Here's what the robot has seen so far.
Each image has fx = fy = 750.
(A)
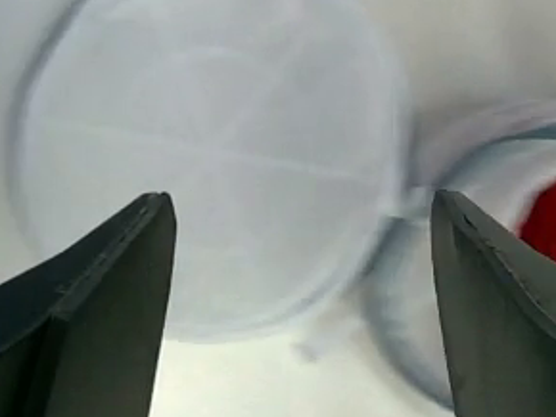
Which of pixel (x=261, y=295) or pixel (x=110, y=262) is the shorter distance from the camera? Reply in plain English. It looks like pixel (x=110, y=262) is nearer.
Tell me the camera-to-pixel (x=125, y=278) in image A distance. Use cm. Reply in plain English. Estimated at 11 centimeters.
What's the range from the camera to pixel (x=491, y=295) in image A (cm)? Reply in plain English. Pixel (x=491, y=295) in image A sits about 10 centimeters away.
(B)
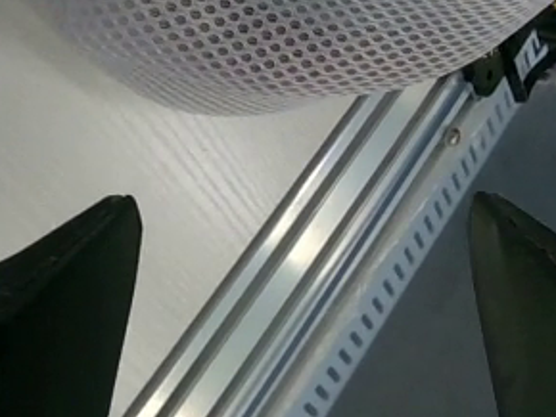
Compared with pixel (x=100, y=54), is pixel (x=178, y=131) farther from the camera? Yes.
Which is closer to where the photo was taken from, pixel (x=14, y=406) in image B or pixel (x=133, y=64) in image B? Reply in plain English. The nearer one is pixel (x=14, y=406) in image B.
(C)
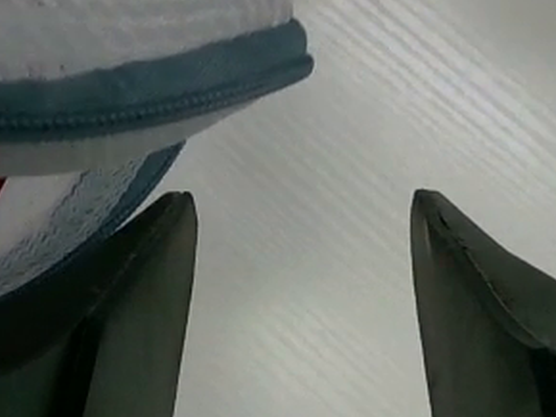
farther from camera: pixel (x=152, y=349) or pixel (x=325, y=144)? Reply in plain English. pixel (x=325, y=144)
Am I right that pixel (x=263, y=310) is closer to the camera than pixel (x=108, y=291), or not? No.
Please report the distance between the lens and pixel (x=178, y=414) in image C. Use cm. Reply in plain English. Depth: 25 centimeters.
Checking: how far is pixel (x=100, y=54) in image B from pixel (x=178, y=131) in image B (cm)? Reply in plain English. approx 7 centimeters
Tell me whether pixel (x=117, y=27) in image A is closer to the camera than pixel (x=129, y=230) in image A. No.
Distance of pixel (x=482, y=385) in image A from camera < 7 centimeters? No.
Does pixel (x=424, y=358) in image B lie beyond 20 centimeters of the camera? Yes.
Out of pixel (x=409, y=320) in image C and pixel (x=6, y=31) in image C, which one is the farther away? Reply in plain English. That would be pixel (x=409, y=320) in image C.
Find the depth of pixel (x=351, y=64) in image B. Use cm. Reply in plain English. Approximately 19 centimeters.
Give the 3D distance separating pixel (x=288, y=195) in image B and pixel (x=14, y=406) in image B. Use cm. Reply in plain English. Just about 25 centimeters.
